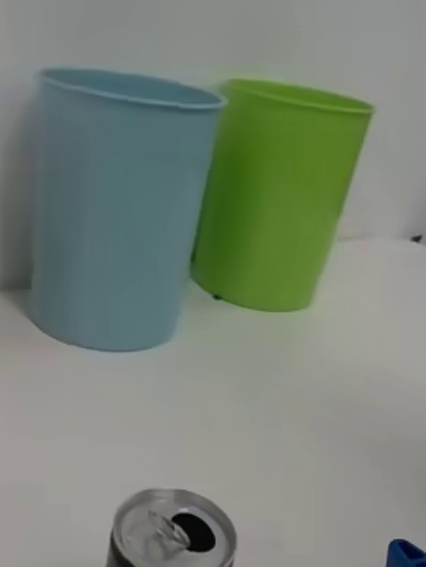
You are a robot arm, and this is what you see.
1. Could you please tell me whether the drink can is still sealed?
No, the can has already been opened.
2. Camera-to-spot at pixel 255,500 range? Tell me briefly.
The camera is 438 millimeters from the spot at pixel 255,500.
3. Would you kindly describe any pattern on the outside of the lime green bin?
Plain, with no visible pattern
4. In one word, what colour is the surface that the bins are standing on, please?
White
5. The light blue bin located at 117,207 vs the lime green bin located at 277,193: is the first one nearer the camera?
yep
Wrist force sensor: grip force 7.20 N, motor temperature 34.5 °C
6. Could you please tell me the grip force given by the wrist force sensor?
The grip force reading is 7.20 N.
